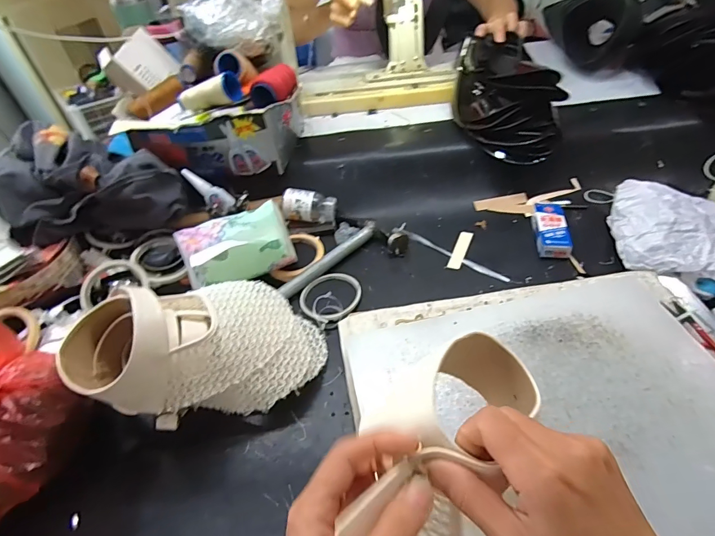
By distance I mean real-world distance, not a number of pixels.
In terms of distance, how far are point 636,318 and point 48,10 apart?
84.88 inches

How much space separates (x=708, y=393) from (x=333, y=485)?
1.251 ft

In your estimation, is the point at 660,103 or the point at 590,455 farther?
the point at 660,103

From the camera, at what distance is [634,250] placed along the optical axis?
539 mm

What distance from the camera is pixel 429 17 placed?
0.908 m

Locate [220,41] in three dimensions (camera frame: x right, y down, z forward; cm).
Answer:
(-23.3, -38.6, 68.9)

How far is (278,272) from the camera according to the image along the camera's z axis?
61.1 centimetres

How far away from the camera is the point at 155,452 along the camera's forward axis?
0.431 metres

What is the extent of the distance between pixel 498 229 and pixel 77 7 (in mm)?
1982

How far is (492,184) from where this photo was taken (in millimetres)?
692

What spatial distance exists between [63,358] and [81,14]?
75.32 inches

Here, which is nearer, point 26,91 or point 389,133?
point 389,133

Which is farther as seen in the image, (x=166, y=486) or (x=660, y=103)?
(x=660, y=103)

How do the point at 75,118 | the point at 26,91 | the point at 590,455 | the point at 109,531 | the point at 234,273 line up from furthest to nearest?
the point at 26,91, the point at 75,118, the point at 234,273, the point at 109,531, the point at 590,455

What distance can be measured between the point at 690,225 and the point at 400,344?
0.409 m

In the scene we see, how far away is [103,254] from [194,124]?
25.5 cm

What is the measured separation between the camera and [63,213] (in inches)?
24.63

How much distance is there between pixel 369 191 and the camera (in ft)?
2.300

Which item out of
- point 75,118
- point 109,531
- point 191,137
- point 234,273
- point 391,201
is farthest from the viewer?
point 75,118

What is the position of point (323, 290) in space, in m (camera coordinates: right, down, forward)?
(-0.049, 0.032, 0.576)

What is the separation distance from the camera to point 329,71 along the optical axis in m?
1.028

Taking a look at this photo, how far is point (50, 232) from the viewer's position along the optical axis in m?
0.620

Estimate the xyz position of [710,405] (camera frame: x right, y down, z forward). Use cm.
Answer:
(32.4, 12.6, 37.2)
